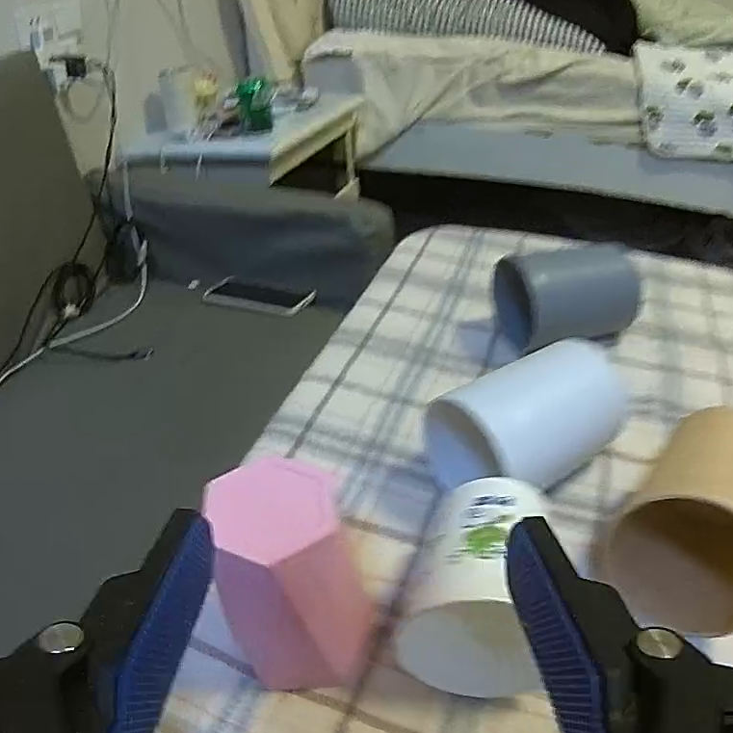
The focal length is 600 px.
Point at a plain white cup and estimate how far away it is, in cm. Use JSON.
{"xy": [535, 419], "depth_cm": 28.1}
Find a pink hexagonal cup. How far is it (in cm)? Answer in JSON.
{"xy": [289, 585], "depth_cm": 19.3}
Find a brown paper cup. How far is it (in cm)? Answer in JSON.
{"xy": [690, 549], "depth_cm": 27.6}
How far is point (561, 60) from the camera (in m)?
1.277
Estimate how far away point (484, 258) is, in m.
0.551
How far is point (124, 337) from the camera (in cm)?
84.2
